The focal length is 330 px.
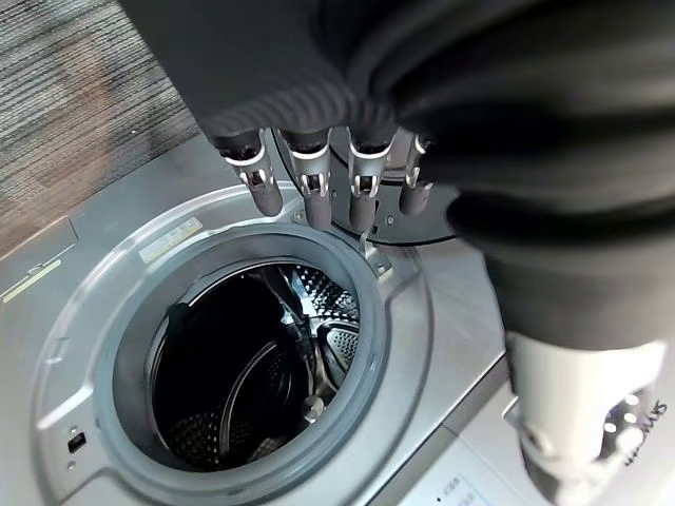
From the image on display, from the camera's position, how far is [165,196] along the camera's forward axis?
469mm

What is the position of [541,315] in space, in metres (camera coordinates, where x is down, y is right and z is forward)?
(0.008, 0.037, 0.062)

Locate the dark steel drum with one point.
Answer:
[253, 369]

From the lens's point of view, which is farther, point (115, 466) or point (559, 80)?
point (115, 466)

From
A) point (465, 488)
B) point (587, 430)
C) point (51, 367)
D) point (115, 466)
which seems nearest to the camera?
point (587, 430)

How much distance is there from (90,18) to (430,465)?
2.019ft

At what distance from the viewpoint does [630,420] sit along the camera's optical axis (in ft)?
0.255

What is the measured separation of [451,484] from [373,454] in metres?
0.063

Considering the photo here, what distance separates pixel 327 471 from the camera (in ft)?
0.903

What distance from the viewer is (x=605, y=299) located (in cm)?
5.4

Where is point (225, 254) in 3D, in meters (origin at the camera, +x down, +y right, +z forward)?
(-0.024, -0.164, 0.450)

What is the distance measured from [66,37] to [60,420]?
0.442m

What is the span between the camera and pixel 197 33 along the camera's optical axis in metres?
0.062

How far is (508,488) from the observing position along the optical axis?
255mm

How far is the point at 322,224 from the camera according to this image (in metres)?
0.177

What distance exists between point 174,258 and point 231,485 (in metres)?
0.279

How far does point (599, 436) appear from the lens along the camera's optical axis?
0.238ft

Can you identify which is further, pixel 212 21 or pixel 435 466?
pixel 435 466
